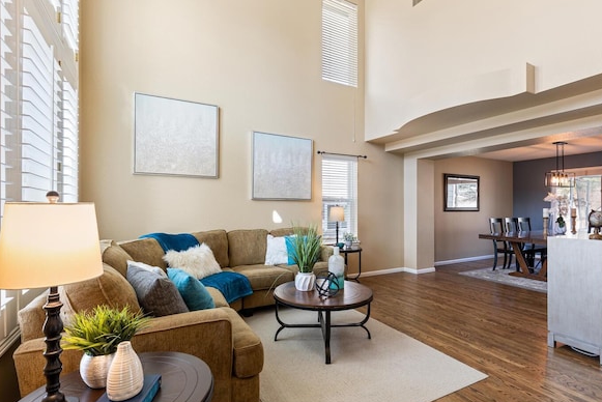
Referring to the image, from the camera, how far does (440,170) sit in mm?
6869

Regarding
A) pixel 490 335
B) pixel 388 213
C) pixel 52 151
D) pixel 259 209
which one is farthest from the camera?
pixel 388 213

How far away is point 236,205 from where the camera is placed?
4.54 meters

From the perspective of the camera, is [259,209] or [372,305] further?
[259,209]

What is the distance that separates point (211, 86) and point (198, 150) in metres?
0.96

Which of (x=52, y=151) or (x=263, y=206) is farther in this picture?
(x=263, y=206)

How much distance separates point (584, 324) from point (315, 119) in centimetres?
425

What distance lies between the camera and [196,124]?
4.25 metres

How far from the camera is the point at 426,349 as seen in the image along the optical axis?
2693 mm

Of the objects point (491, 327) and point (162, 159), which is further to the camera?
point (162, 159)

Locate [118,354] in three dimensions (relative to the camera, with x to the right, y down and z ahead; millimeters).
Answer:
(-624, 528, 1068)

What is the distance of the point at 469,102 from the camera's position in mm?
3561

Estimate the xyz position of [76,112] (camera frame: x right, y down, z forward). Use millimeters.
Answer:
(-2296, -905, 3223)

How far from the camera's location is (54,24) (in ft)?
7.45

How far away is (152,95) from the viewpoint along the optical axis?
4029mm

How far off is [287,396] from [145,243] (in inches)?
85.0

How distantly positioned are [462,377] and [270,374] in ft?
4.73

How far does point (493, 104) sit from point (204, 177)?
378 centimetres

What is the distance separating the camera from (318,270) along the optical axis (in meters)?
4.03

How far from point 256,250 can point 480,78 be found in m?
3.53

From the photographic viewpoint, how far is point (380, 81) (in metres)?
5.33

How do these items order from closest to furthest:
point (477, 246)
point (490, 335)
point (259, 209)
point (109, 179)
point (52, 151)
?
1. point (52, 151)
2. point (490, 335)
3. point (109, 179)
4. point (259, 209)
5. point (477, 246)

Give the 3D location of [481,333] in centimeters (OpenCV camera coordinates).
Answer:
(184, 135, 305)
